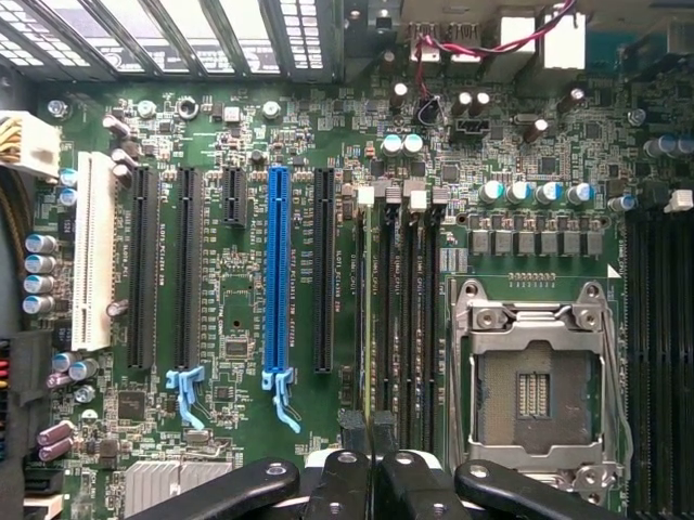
The distance from the camera to the spot at pixel 573,126 is 7.9 in.
The spot at pixel 450,82 is at a depth of 7.8 in.
The estimated depth of the spot at pixel 293,64 from the camera is 7.2 in.
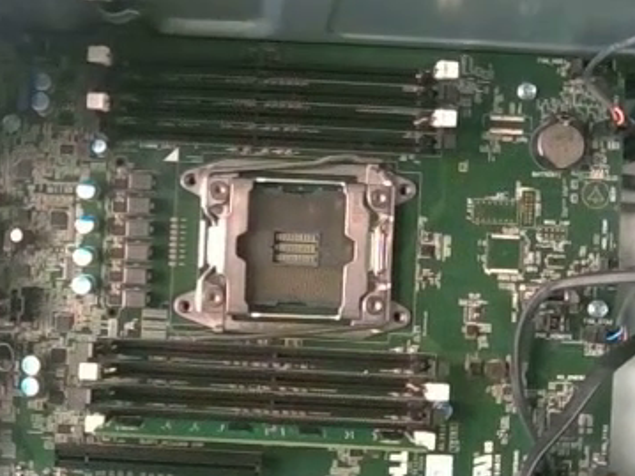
The distance from the camera to the spot at pixel 329,4 is 10.7 in.
The spot at pixel 441,402 is at a depth of 12.0 in.
The estimated depth of the spot at pixel 359,462 from the camera is 12.2 in.
